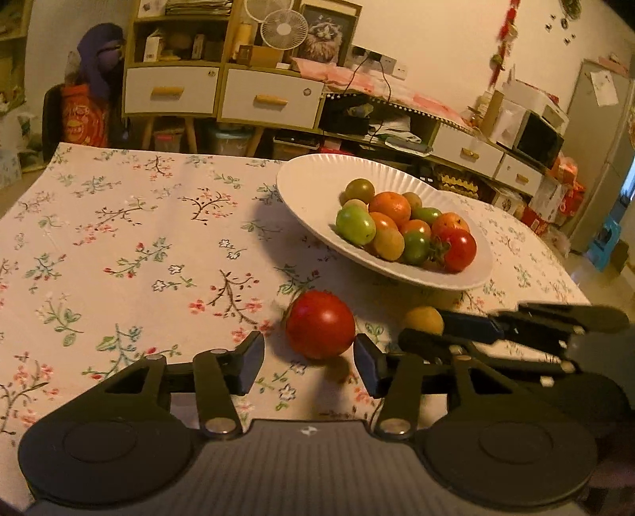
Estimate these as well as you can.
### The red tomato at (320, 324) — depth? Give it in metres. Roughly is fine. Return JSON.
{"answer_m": 0.14}

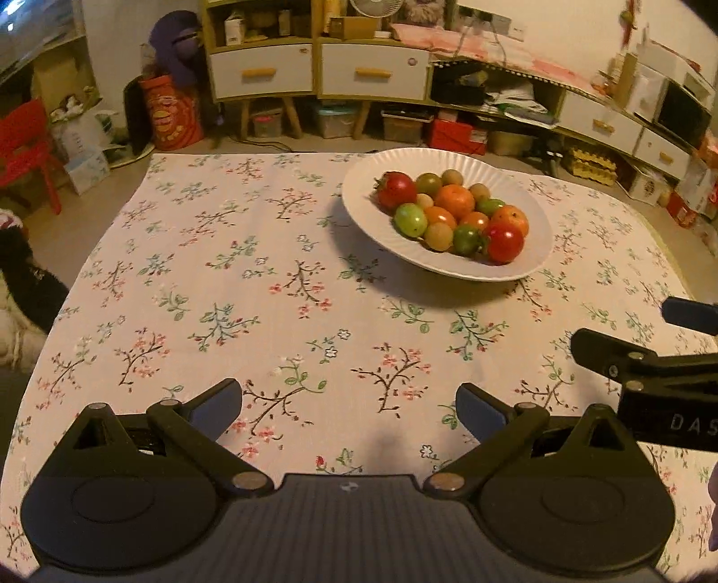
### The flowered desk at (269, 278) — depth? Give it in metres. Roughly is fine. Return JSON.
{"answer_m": 0.28}

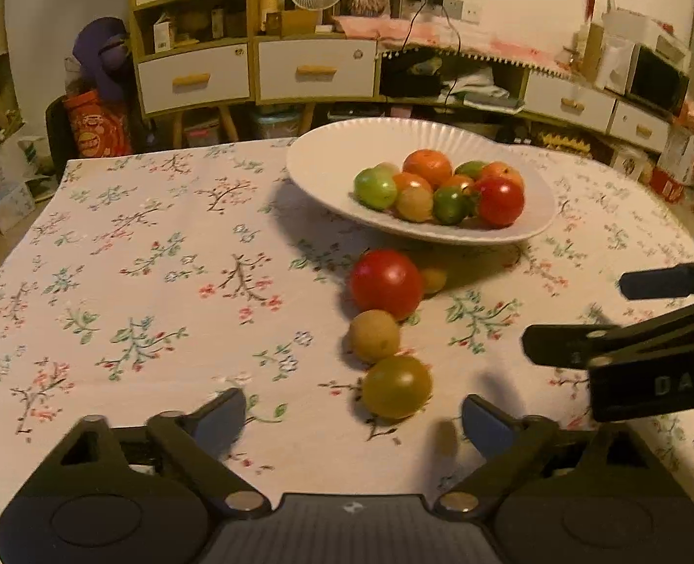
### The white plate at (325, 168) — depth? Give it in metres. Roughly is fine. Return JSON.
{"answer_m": 0.28}

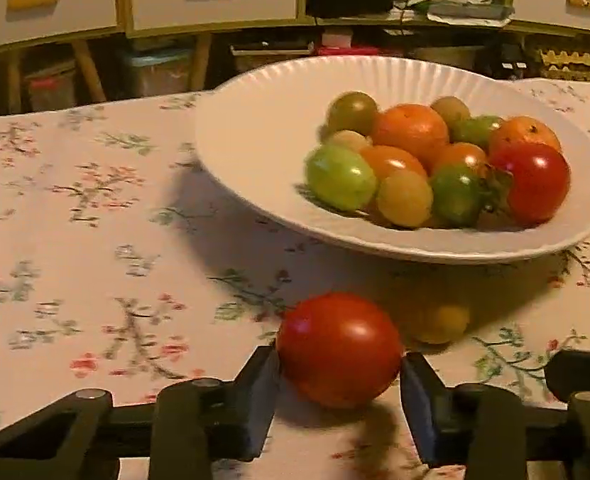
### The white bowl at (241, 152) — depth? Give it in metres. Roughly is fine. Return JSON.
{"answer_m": 0.25}

